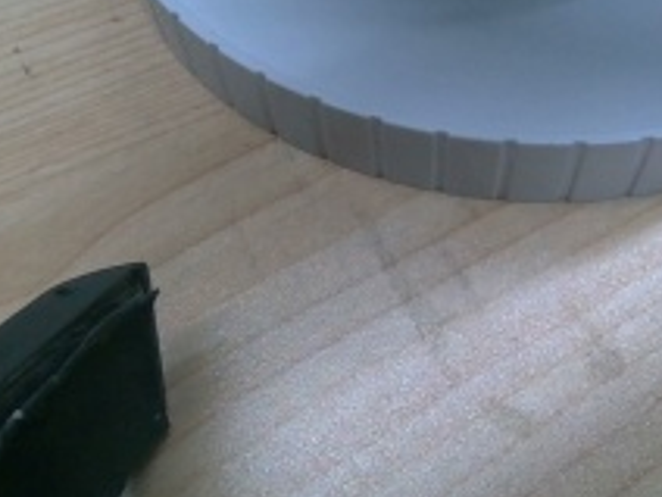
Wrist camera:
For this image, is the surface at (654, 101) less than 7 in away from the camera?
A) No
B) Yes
B) Yes
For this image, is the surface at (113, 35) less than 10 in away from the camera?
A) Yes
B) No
A) Yes
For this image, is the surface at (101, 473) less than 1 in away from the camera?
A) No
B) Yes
A) No
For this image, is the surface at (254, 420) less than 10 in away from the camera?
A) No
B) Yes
B) Yes
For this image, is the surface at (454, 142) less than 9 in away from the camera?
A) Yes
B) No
A) Yes
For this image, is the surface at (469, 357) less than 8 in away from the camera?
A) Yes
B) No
A) Yes
